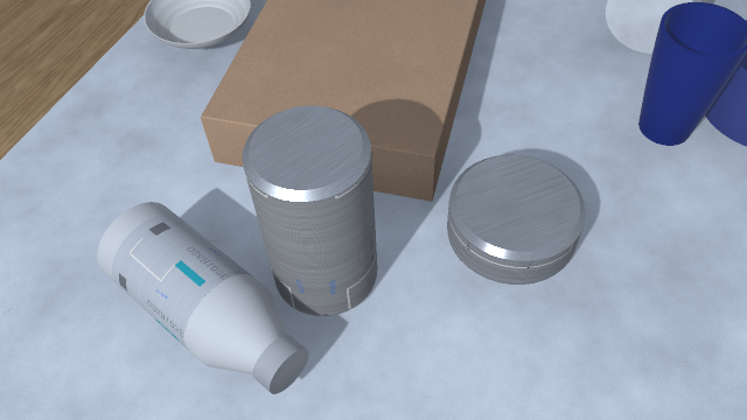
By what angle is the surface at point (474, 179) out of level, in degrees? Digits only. 0
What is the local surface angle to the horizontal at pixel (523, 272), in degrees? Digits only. 90
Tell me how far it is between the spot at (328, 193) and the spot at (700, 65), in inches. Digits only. 10.3
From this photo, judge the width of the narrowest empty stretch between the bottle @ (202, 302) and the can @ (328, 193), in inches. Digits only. 0.4
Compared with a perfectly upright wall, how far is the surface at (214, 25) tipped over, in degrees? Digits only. 90
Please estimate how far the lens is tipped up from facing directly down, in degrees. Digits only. 37
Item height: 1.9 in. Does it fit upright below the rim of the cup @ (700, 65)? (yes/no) yes
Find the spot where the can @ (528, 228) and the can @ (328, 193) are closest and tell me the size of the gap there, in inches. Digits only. 2.0
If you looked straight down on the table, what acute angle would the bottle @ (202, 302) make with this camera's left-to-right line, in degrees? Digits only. 41
